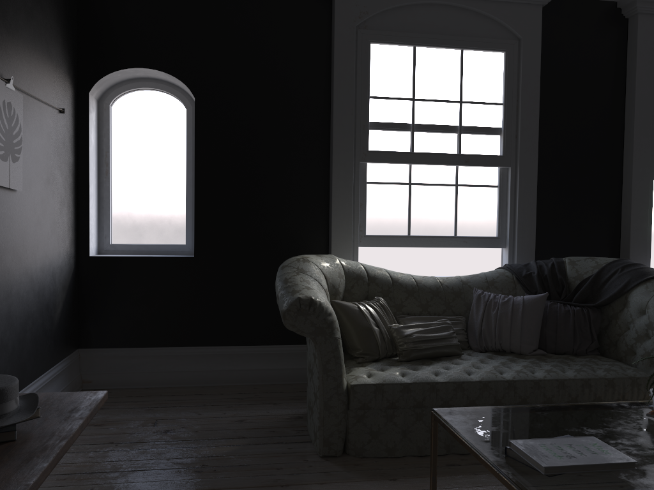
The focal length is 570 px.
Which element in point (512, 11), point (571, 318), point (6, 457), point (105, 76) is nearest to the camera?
point (6, 457)

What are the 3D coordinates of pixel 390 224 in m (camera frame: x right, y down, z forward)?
(0.55, -0.28, 4.94)

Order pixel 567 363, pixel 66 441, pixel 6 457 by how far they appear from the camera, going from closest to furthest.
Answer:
pixel 6 457
pixel 66 441
pixel 567 363

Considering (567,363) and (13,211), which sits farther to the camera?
(567,363)

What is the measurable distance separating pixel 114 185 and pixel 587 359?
3995 millimetres

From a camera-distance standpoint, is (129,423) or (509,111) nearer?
(129,423)

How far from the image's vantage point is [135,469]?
3066mm

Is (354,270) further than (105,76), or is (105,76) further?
(105,76)

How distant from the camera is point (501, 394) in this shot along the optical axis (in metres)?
3.41

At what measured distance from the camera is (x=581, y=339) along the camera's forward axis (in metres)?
4.06

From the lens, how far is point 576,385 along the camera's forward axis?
349 cm

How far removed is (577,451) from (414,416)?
63.6 inches

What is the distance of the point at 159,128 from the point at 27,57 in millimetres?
1541

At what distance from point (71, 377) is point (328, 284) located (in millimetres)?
2168

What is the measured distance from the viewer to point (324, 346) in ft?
10.6

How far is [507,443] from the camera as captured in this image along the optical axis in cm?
199

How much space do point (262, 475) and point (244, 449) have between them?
38 cm

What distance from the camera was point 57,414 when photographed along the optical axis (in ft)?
5.85

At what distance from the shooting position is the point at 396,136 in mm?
4857

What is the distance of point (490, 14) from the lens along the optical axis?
4883mm

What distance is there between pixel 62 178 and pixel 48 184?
320 mm

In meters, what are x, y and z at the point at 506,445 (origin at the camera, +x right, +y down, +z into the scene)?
(0.63, 0.66, 1.97)

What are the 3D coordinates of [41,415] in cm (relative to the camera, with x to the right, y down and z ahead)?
(-89, 50, 178)
